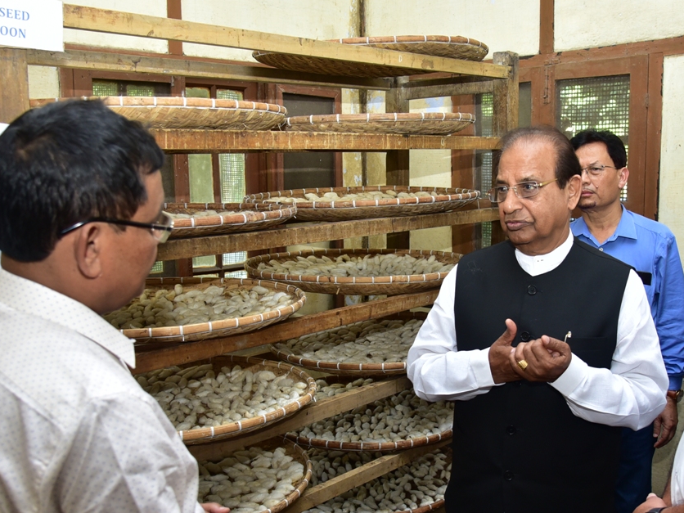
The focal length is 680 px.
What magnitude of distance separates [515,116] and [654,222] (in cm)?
77

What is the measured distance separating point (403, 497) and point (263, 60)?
1.83 m

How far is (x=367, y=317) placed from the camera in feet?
8.12

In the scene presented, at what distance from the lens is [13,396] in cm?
92

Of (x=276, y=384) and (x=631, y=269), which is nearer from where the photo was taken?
(x=631, y=269)

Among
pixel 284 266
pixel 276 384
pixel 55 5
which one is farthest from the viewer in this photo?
pixel 284 266

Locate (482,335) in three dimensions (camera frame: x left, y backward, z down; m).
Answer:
(-0.39, -1.87, 0.22)

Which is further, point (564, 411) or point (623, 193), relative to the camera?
point (623, 193)

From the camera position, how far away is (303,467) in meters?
2.41

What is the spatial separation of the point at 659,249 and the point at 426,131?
104cm

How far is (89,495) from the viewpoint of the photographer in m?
0.90

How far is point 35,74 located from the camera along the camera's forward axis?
3468 mm

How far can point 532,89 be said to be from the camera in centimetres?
389

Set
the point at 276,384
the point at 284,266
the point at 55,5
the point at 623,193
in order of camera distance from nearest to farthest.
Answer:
1. the point at 55,5
2. the point at 276,384
3. the point at 284,266
4. the point at 623,193

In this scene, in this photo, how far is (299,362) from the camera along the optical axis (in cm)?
258

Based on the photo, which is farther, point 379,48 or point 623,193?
point 623,193

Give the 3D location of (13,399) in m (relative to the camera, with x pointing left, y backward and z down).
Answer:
(0.43, -0.92, 0.19)

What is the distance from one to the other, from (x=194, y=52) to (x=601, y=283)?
3.02 m

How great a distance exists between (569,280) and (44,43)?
1.43m

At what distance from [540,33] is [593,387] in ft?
8.97

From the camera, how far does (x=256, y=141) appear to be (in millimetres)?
2065

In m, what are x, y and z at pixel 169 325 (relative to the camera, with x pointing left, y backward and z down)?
(0.50, -2.03, 0.20)

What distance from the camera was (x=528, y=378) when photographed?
1.63 m
